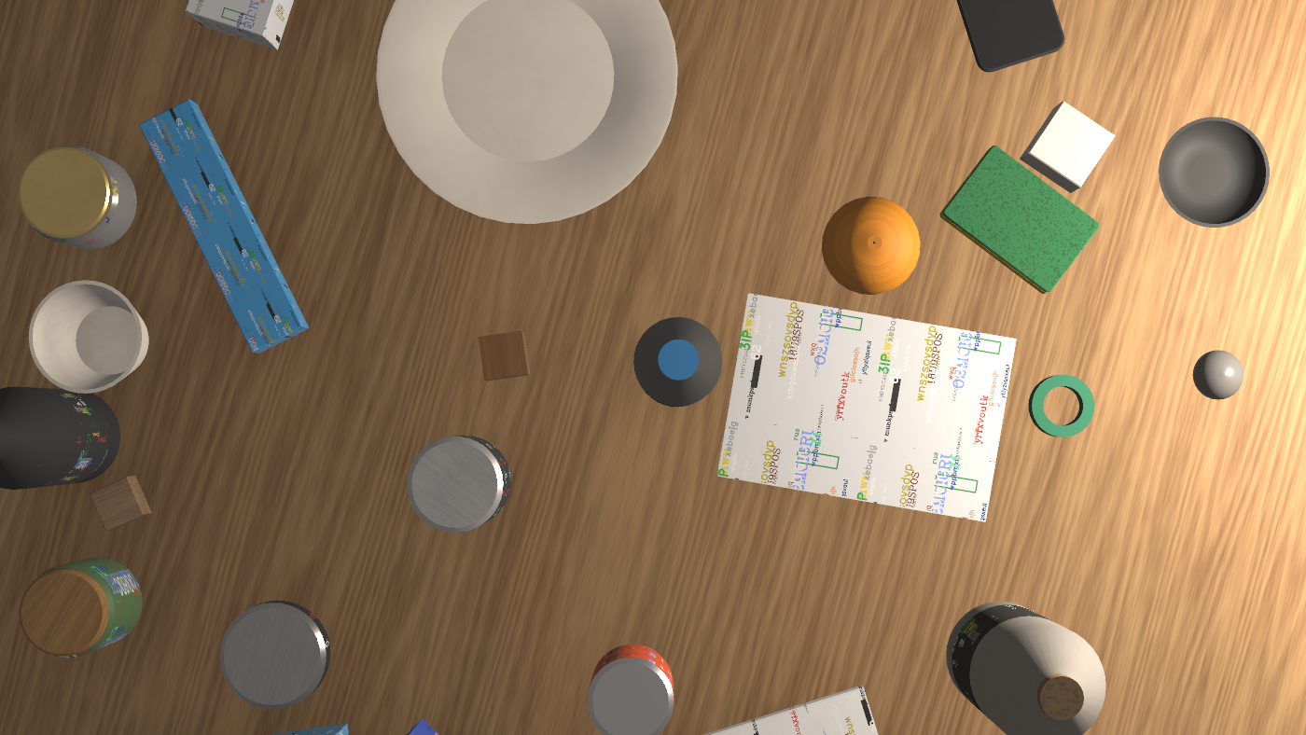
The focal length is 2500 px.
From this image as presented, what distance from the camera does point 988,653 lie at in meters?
1.808

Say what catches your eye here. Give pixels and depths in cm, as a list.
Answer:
- box (223, 226): 199.6 cm
- can (631, 692): 190.3 cm

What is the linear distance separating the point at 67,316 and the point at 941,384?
0.701 meters

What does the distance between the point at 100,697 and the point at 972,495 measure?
722 mm

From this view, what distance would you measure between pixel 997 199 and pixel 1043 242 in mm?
50

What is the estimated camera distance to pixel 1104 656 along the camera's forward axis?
6.639ft

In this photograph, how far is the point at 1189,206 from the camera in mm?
2024

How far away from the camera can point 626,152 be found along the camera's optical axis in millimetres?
2020

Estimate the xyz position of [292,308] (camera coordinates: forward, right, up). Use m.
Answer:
(1.994, -0.287, 0.047)

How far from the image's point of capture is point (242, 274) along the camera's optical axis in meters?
1.995

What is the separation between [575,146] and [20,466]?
516mm

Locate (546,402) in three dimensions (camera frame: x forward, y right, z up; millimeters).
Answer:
(2030, -87, -28)

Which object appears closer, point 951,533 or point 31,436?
point 31,436

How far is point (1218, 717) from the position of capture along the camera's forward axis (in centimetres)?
202.2

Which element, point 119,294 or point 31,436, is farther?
point 119,294

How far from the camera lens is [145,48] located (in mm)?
2037

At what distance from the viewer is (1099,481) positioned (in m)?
2.027
